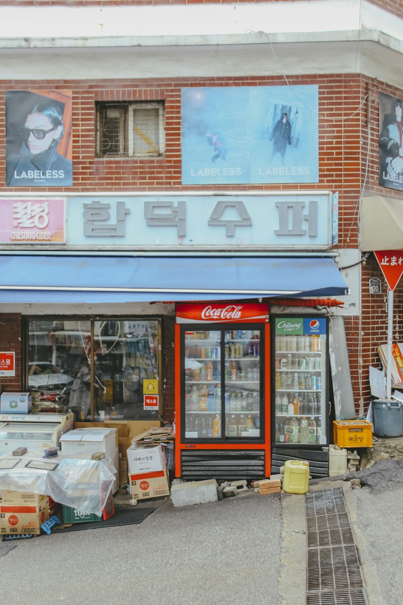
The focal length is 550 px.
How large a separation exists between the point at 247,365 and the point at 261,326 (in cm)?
69

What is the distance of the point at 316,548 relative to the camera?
19.3 feet

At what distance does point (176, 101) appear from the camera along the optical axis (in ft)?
29.2

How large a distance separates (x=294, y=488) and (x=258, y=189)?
181 inches

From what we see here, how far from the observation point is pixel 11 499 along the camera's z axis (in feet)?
23.5

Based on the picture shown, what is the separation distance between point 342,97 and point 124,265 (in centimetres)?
440

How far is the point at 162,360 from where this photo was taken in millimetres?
9086

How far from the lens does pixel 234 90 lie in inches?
347

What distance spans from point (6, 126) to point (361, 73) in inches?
231

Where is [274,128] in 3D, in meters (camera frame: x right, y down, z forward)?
(1.17, -2.80, 8.80)

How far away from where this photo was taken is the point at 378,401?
27.7 ft

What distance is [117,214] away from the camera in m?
8.72

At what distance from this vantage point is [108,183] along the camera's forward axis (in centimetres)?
901

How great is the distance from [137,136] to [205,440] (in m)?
5.10

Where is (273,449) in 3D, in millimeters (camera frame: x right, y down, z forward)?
(1071, 2202, 8148)

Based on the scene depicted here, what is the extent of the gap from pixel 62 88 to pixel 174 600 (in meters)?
7.72

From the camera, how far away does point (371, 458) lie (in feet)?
26.2

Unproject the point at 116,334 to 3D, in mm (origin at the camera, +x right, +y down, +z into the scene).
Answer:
(-1436, 545, 9226)
